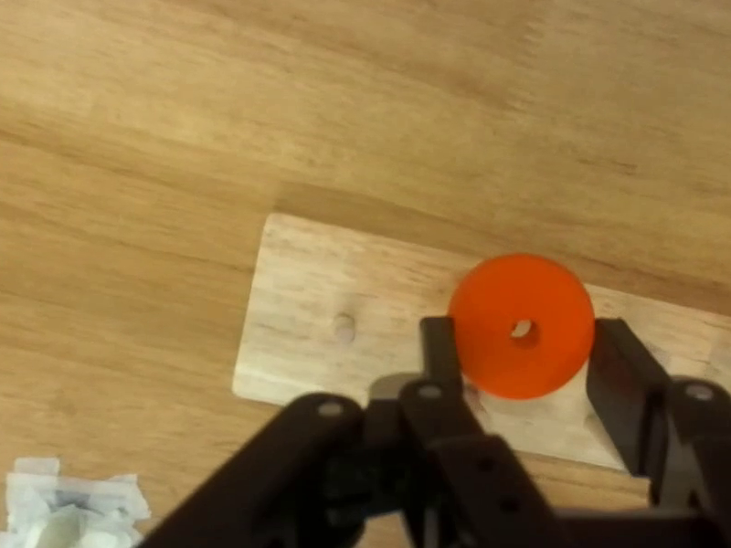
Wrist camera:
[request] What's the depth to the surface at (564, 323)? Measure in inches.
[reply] The surface at (564, 323) is at a depth of 6.3 in.
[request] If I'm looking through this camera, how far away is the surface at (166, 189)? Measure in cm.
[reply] The range from the camera to the surface at (166, 189) is 19.3 cm.
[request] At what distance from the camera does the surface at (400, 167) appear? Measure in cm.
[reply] The distance between the lens and the surface at (400, 167) is 19.6 cm.
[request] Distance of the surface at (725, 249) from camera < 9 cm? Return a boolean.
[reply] False
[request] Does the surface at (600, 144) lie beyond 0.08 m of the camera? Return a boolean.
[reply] True
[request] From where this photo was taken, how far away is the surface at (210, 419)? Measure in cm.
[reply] The z-distance from the camera to the surface at (210, 419) is 20.4 cm.
